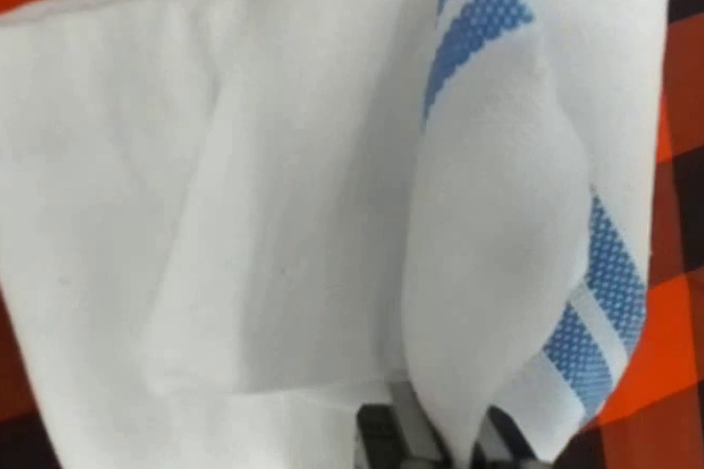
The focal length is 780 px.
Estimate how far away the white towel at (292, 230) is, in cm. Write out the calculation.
Actual size ~ 15.8 cm
Edge pixels: (11, 315), (655, 121)
Size in the image = sqrt((655 - 11)**2 + (315 - 121)**2) = 673 px
Distance from the camera = focal length * actual size / size in the image = 780 * 15.8 / 673 = 18.3 cm
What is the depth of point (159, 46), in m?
0.184
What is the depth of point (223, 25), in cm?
17.8
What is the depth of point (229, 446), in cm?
22.1
